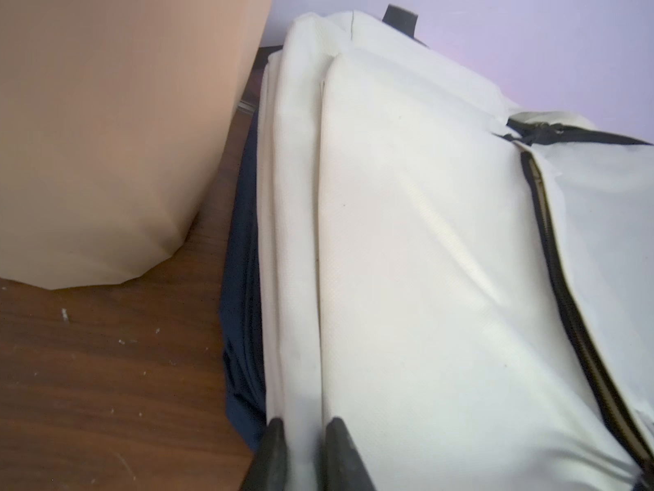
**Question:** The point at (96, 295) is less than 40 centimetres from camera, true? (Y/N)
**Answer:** Y

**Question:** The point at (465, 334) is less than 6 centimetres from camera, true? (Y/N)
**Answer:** N

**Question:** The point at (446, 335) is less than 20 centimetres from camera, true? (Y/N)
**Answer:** Y

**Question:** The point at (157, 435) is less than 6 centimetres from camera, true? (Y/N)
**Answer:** N

